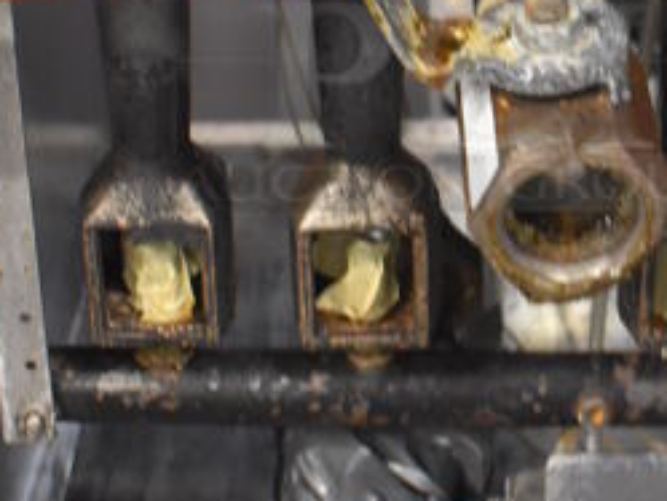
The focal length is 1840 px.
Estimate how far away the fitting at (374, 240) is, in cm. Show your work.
Edges: (366, 163), (366, 349)
Actual size ≈ 6.7 cm
Apparent size = 349 − 163 = 186 px
Depth = focal length × actual size ÷ apparent size = 1840 × 6.7 ÷ 186 = 66.3 cm
